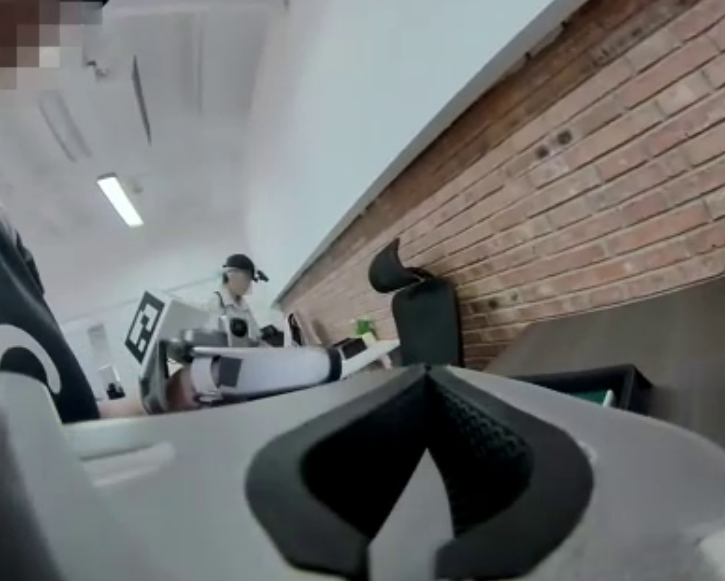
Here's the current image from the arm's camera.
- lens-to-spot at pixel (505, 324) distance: 879 mm
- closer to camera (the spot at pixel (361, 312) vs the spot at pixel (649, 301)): The spot at pixel (649, 301)
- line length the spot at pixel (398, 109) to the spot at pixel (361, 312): 1325 mm
